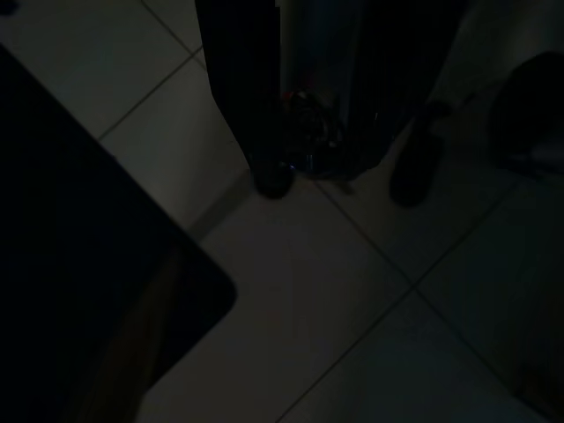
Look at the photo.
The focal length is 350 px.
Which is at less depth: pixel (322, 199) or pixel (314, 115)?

Pixel (314, 115).

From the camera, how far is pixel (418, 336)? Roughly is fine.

Around 637 millimeters.

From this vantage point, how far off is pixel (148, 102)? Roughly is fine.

Around 627 millimeters.

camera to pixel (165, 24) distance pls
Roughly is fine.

Around 634 millimeters.

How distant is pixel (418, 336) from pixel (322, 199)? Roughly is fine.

Around 306 millimeters.

